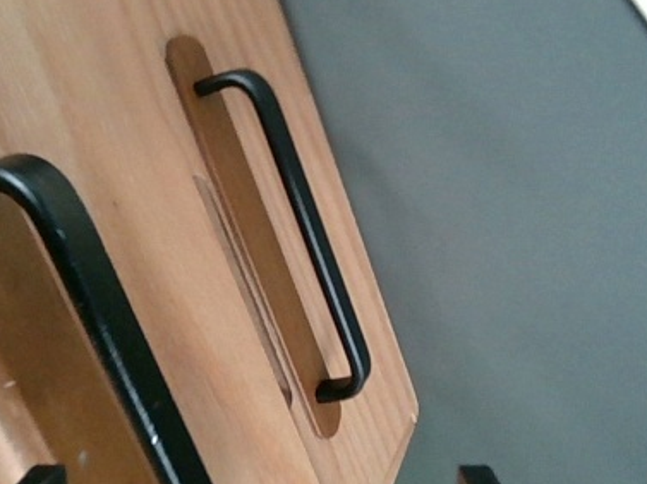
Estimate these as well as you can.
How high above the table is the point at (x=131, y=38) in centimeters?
It's 16.7 centimeters up.
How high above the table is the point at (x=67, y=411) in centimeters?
It's 27.8 centimeters up.
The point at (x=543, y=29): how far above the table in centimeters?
Its height is 0.0 centimeters.
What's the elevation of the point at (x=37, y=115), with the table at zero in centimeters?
It's 23.4 centimeters up.
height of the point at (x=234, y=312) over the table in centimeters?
Its height is 17.6 centimeters.
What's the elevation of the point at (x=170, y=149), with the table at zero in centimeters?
Its height is 17.2 centimeters.
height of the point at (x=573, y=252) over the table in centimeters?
It's 0.0 centimeters up.
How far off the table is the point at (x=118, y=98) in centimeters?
It's 19.0 centimeters up.
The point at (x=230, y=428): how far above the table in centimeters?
Its height is 20.9 centimeters.
